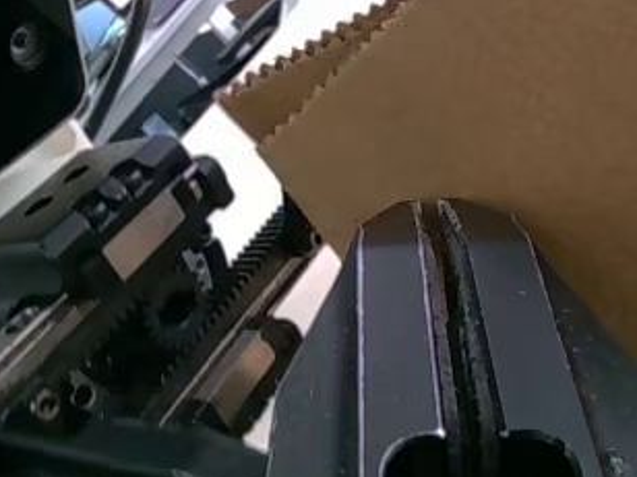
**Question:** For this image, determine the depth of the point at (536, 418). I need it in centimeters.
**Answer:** 6.3 centimeters

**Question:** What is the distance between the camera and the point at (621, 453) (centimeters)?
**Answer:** 6.1 centimeters

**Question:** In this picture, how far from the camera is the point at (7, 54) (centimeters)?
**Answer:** 13.9 centimeters

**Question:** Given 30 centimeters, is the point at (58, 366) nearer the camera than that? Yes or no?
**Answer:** Yes

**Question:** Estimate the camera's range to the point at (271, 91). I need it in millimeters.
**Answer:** 137 millimeters

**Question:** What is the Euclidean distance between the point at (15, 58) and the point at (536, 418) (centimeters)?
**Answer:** 11.3 centimeters

